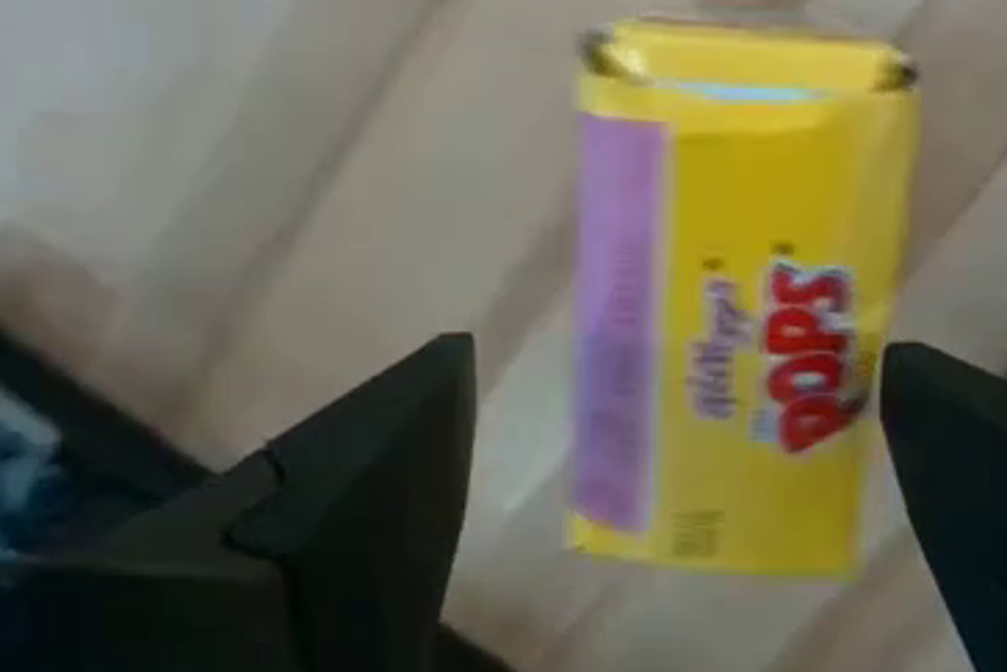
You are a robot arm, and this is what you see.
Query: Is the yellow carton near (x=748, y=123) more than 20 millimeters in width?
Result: Yes.
